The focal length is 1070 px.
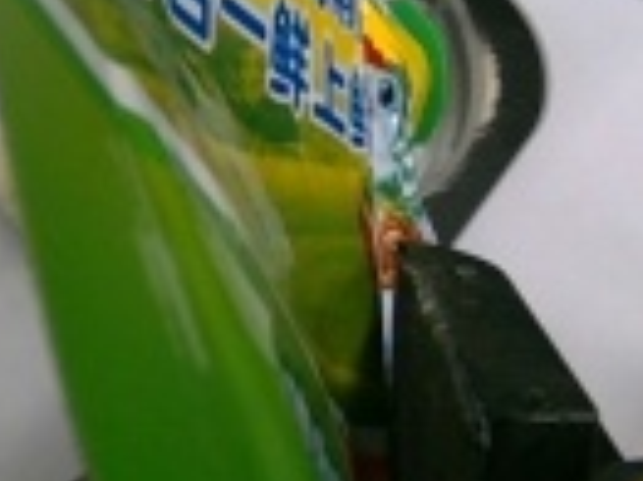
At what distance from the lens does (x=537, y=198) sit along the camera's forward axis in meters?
0.31

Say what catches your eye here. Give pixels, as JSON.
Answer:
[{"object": "pouch", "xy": [228, 468]}]

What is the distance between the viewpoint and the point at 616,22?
0.34 meters

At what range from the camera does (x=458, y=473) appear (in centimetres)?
8.2

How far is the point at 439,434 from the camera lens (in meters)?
0.09

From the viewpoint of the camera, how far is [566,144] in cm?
32.2

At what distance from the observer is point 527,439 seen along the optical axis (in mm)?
78

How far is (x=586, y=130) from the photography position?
32.8 centimetres
